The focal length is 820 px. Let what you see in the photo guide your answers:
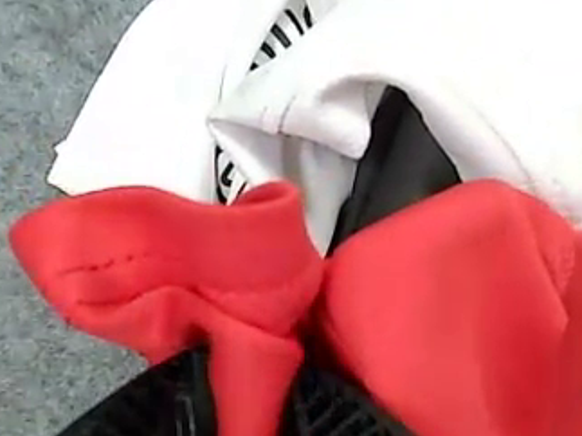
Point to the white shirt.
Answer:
(579, 33)

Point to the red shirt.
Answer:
(435,305)

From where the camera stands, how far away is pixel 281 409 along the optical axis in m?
0.120

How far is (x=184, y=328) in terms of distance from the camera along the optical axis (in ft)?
0.397

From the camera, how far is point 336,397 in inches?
4.43

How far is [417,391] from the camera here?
0.117 meters

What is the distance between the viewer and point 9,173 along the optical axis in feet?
0.830

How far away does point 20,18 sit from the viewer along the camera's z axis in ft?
0.859
